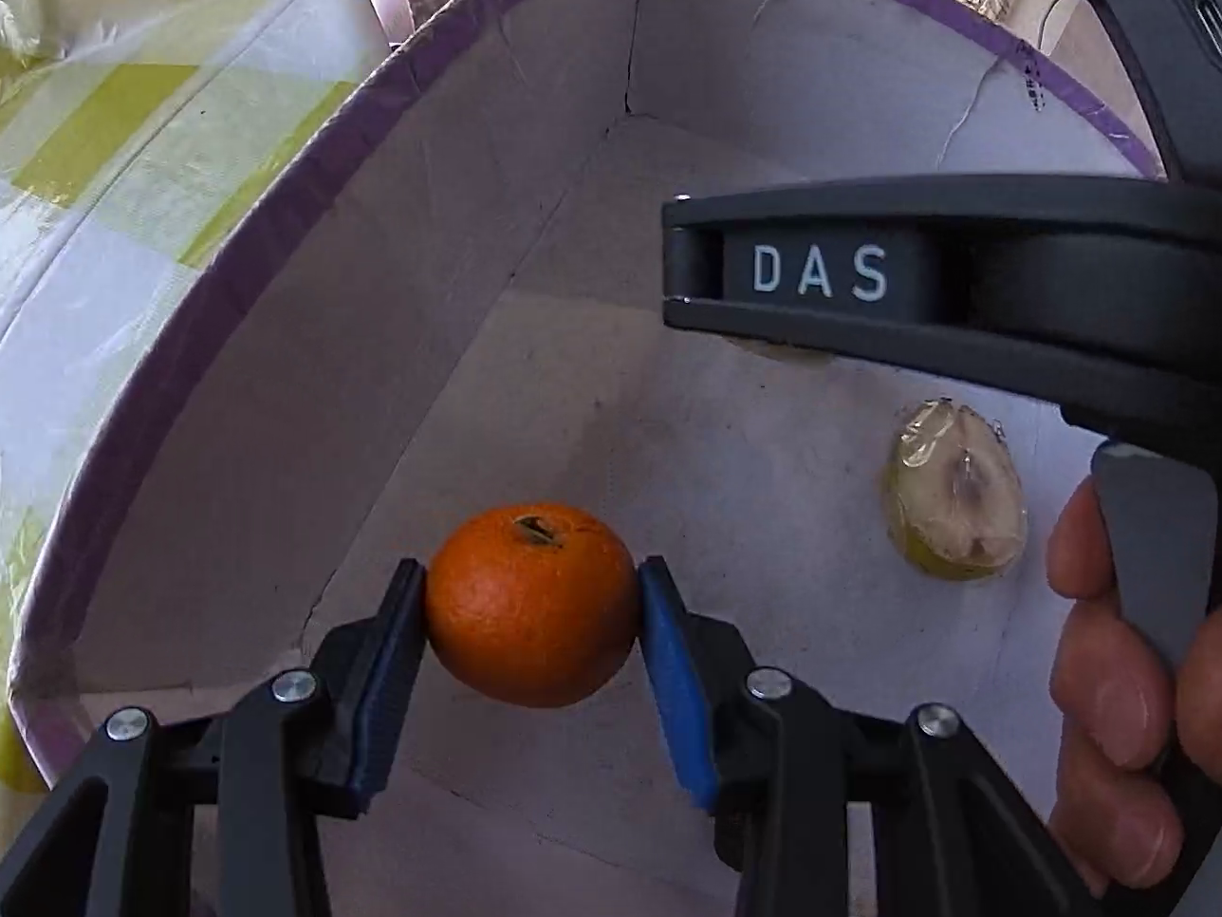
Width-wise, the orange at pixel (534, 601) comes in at 0.04 m.
